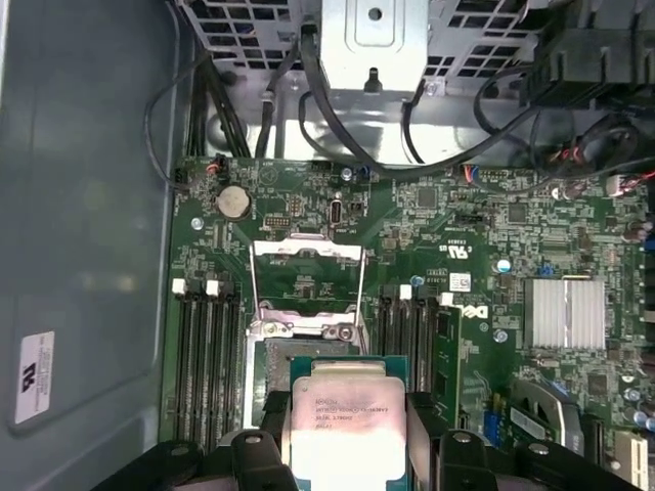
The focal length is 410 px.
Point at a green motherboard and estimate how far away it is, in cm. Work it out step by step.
Position in the image: (461, 256)
Edges: (167, 303), (642, 311)
Size in the image = √((642 − 167)² + (311 − 303)²) = 475 px
Real size ≈ 29.8 cm
Distance from the camera = focal length × real size ÷ size in the image = 410 × 29.8 ÷ 475 = 25.7 cm
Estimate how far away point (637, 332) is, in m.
0.25
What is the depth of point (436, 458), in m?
0.11
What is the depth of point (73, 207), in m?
0.16
